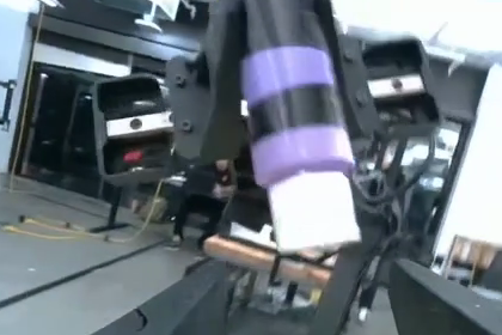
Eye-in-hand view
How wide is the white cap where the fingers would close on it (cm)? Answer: My estimate is 2.6 centimetres.
